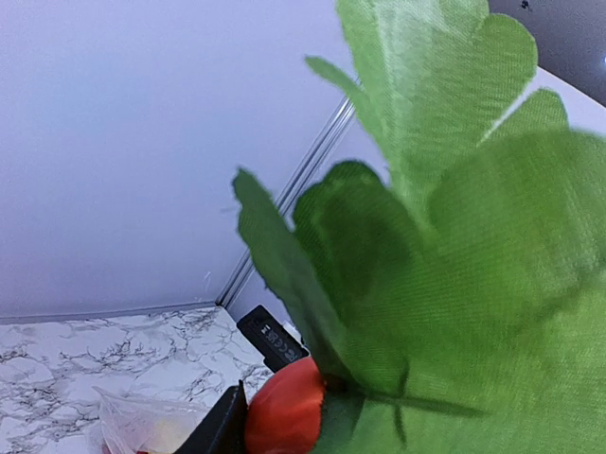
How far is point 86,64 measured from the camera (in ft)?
0.995

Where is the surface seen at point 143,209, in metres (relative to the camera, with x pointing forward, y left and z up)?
(0.516, 0.294, 0.042)

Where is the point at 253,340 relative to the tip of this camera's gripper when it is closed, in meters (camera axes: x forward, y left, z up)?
(0.117, 0.039, -0.021)

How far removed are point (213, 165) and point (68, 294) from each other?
1.235ft

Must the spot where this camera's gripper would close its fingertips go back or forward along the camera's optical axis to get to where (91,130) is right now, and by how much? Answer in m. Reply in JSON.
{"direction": "forward", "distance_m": 0.270}

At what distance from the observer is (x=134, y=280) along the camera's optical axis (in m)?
0.589

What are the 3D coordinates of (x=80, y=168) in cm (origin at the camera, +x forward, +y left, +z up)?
(38.1, 33.7, 9.5)

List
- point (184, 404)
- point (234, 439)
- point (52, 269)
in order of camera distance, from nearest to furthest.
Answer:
point (234, 439)
point (52, 269)
point (184, 404)

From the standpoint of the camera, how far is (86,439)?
1.028ft

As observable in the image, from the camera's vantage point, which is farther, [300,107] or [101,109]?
[300,107]

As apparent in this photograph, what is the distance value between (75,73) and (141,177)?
0.211 metres

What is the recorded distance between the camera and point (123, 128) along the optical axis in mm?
401

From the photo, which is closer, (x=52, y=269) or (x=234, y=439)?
(x=234, y=439)

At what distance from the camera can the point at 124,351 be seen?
502 millimetres

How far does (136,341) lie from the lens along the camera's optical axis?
543 millimetres

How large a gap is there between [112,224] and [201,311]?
0.355m

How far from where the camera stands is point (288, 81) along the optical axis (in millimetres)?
579

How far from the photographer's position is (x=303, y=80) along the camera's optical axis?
1.981ft

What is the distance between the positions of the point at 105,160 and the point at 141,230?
16.6cm

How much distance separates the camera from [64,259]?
43.6cm

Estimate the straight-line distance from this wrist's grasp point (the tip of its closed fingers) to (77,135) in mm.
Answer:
454

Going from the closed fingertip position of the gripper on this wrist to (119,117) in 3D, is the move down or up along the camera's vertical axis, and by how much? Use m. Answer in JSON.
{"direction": "up", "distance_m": 0.220}

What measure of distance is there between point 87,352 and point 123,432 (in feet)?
0.532

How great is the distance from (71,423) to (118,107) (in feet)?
1.522

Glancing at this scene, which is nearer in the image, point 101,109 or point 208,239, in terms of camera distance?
point 101,109

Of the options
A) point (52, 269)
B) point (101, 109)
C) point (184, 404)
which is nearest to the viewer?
point (101, 109)

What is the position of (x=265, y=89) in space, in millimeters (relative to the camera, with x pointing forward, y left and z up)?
(552, 81, 269)
